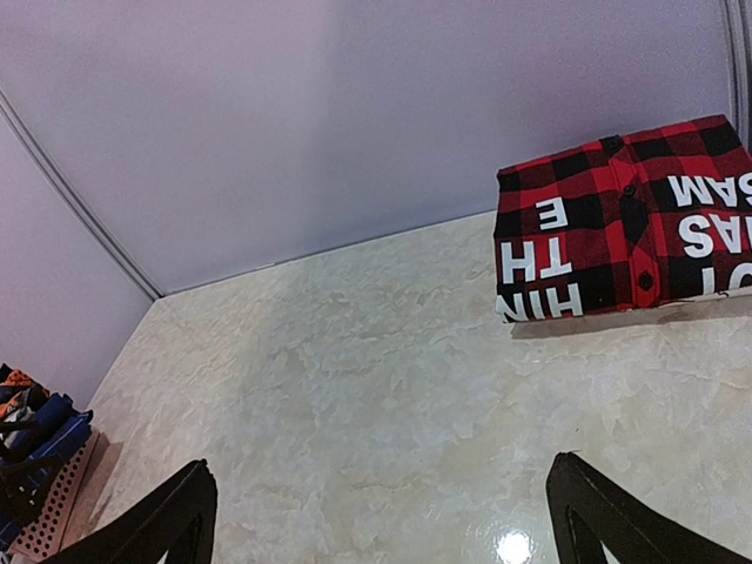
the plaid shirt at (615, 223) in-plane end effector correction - Right: 197 millimeters, up: 8 millimeters
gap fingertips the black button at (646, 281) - 279 millimeters
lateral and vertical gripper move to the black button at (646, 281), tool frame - Right: 212 millimeters, down: 26 millimeters
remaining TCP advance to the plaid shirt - 220 millimeters
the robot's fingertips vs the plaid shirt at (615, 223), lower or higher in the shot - Lower
